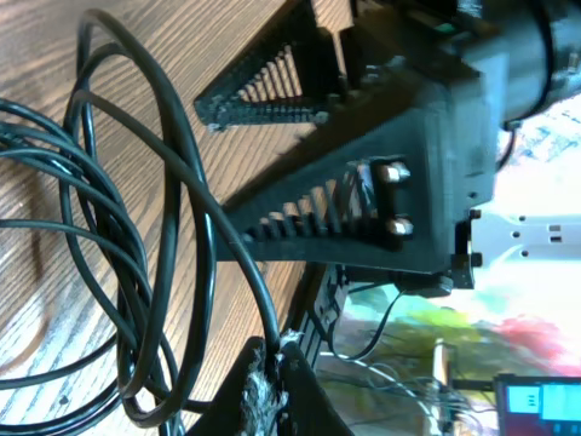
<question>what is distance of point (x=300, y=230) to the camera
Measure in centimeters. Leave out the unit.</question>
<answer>12.8</answer>
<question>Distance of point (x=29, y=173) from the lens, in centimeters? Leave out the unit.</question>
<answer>18.2</answer>
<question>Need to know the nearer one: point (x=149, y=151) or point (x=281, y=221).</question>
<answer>point (x=281, y=221)</answer>
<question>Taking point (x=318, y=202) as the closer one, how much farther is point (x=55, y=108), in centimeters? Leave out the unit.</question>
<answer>7.1</answer>
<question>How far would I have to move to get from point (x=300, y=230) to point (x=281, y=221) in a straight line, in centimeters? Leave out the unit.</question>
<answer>0.7</answer>
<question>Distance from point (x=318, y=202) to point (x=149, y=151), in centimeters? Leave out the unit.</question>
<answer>16.5</answer>
